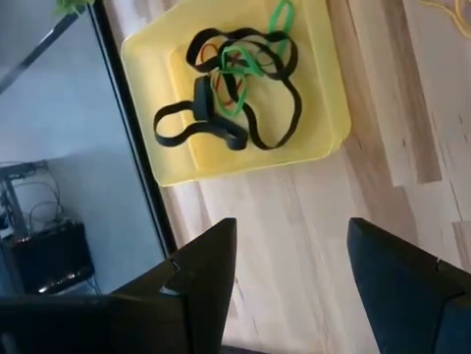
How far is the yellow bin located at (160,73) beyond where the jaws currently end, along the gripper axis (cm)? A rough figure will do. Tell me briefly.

Roughly 36 centimeters ahead of the tips.

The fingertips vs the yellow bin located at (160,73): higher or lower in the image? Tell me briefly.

The fingertips are lower in the image.

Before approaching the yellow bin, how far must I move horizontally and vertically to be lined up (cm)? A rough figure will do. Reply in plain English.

16 centimeters left and 4 centimeters up to line up with the yellow bin.

